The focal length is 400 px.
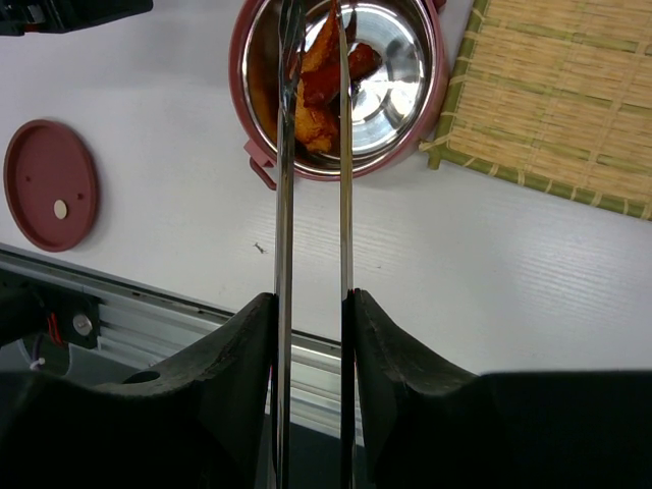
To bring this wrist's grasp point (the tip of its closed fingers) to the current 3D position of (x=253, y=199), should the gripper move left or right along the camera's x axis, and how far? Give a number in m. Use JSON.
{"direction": "left", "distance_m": 0.064}

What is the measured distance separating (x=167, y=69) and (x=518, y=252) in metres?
0.344

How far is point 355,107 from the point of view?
1.023 ft

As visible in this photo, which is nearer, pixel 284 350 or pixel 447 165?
pixel 284 350

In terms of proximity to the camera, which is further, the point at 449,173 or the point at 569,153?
the point at 449,173

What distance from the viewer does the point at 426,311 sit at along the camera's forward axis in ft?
1.111

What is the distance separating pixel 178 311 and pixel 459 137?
32.9 centimetres

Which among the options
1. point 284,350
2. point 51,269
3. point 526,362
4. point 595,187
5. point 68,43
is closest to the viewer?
point 284,350

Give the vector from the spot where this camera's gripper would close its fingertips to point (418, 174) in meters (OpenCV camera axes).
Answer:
(0.075, -0.076, 0.165)

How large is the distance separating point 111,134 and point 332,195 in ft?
0.812

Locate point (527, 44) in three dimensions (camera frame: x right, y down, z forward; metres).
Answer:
(0.131, -0.134, 0.263)

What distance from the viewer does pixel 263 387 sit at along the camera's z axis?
11.1 centimetres

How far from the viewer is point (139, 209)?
42.2 cm

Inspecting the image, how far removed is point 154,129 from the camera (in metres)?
0.392

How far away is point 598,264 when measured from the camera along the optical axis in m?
0.284

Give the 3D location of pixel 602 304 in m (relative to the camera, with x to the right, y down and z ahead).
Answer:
(0.199, 0.041, 0.289)

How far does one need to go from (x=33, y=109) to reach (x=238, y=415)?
1.666ft

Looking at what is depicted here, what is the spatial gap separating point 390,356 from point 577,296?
0.884 feet

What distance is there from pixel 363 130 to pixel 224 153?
0.446 feet

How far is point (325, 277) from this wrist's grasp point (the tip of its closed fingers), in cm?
21.5

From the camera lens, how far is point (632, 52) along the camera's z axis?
24.7 cm

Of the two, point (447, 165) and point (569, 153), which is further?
point (447, 165)

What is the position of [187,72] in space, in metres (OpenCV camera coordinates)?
(-0.128, -0.159, 0.365)

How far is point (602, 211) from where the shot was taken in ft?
0.904

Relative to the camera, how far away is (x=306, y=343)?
1.271ft

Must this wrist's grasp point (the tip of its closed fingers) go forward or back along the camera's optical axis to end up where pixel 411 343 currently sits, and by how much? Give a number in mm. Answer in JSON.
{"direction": "back", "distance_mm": 56}

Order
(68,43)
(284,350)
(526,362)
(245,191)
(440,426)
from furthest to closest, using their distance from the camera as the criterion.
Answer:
(68,43) → (245,191) → (526,362) → (284,350) → (440,426)
